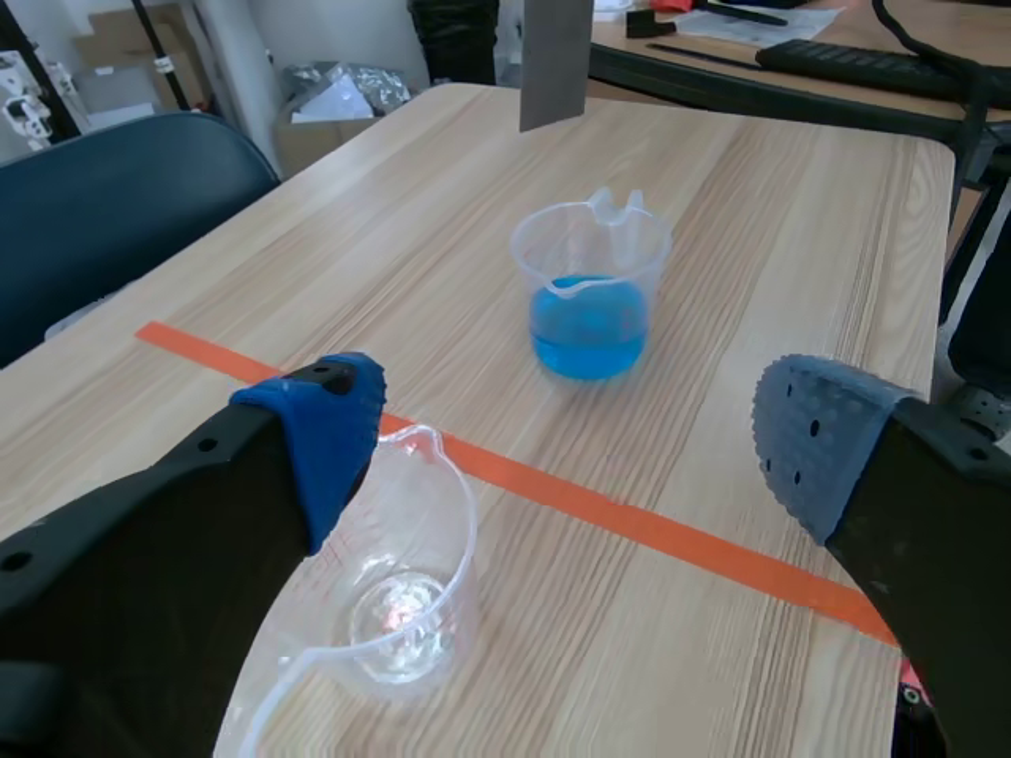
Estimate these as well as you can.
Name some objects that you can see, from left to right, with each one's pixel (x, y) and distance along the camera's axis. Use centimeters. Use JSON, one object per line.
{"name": "dark blue chair", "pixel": [84, 218], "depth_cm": 56.9}
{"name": "cardboard box", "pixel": [297, 146], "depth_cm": 219.9}
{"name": "white paper sheet", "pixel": [342, 100], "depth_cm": 223.2}
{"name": "clear plastic measuring cup", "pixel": [387, 608], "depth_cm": 30.1}
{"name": "black trash bag", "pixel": [457, 37], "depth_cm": 230.6}
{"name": "clear plastic measuring cup", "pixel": [591, 269], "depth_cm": 42.1}
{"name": "orange tape strip", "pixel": [781, 580], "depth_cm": 29.7}
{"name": "black keyboard", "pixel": [886, 71], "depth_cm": 63.5}

